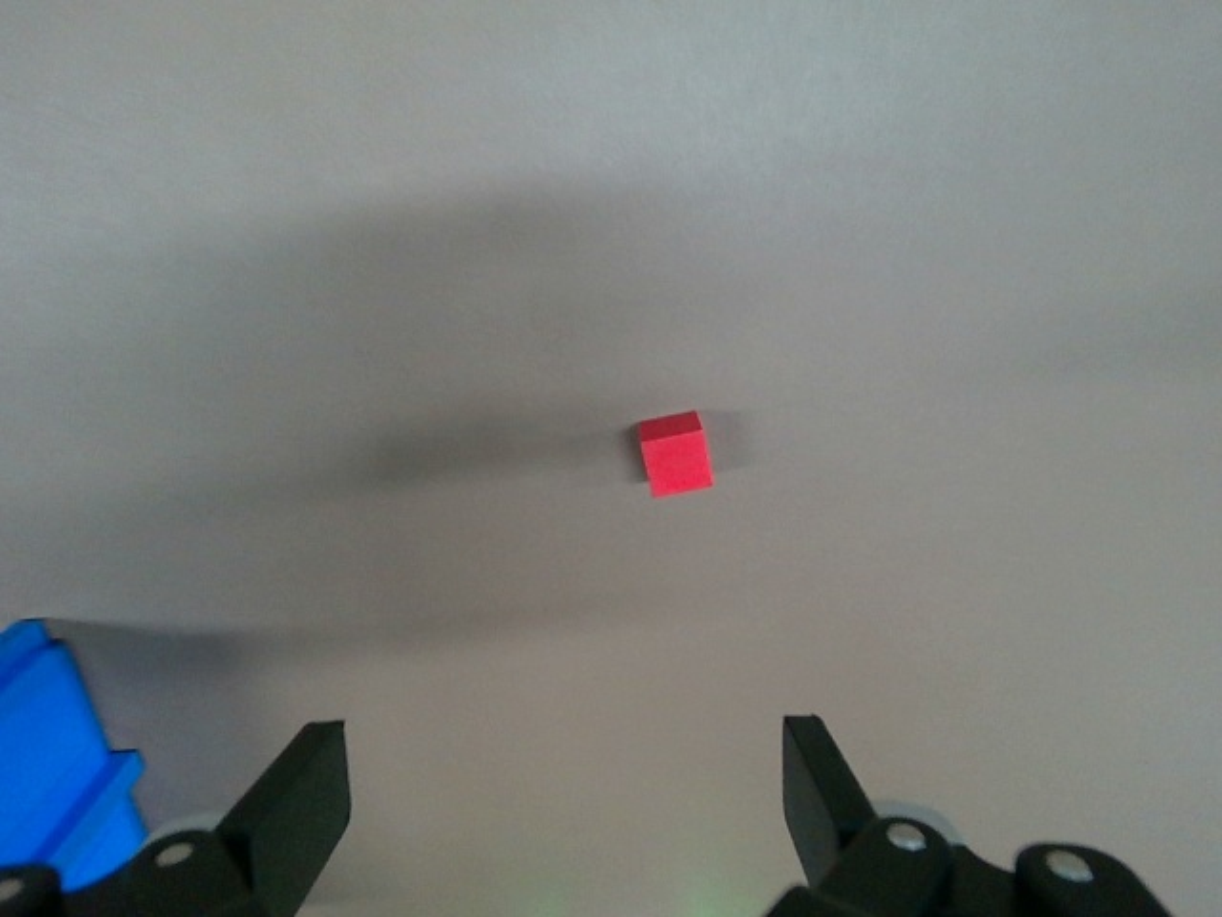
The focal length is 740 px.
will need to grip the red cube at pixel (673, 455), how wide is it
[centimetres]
3.5 centimetres, roughly.
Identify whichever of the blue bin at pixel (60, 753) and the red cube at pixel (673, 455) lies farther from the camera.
That's the blue bin.
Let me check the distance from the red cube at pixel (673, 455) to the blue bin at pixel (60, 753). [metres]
Close to 0.447 metres.
